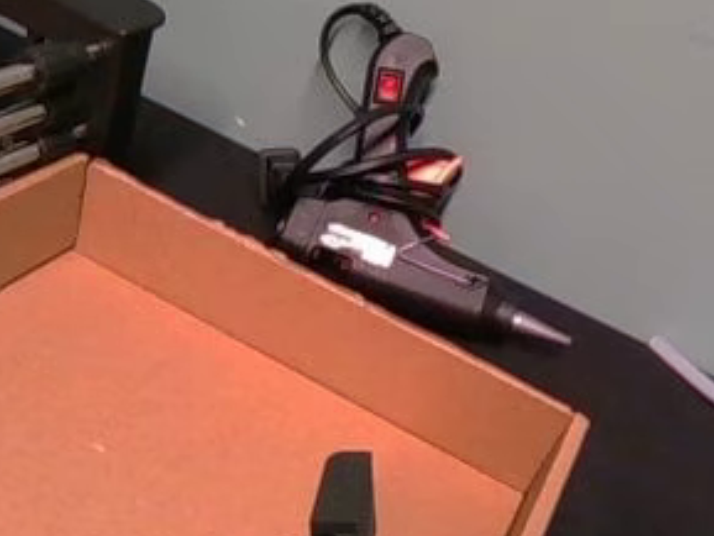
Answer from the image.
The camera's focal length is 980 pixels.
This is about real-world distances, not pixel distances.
d(the spot at pixel (97, 25), the spot at pixel (369, 70)):
10.7 cm.
camera-to-spot at pixel (97, 25) distance:
34.7 cm.
camera proximity the spot at pixel (186, 20) vs the spot at pixel (169, 228):
The spot at pixel (169, 228).
the spot at pixel (174, 87) camera distance:
48.7 cm.
